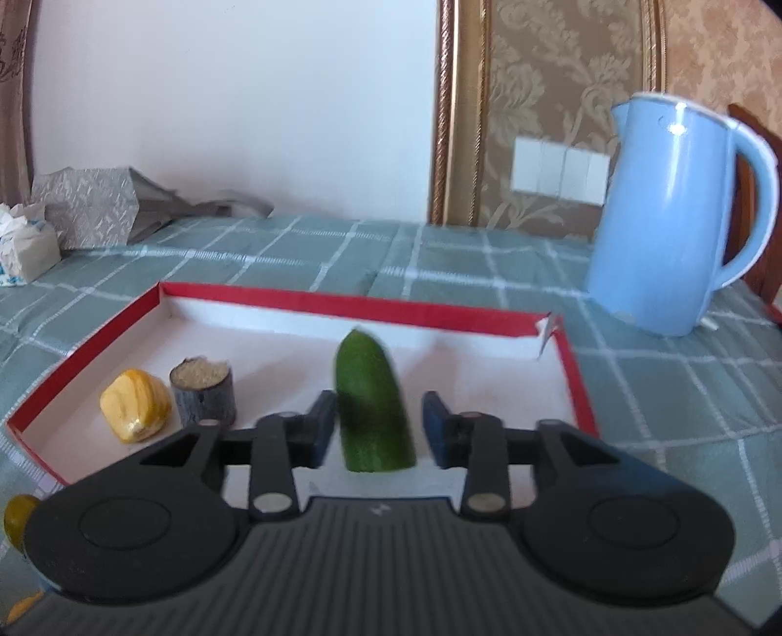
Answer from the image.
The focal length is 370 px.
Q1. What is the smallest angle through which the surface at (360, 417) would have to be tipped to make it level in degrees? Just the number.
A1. 55

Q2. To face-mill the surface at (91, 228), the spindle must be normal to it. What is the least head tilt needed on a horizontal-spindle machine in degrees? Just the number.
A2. 29

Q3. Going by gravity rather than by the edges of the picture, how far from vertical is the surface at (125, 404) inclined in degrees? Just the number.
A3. 54

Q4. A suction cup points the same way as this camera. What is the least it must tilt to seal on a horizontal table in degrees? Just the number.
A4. 58

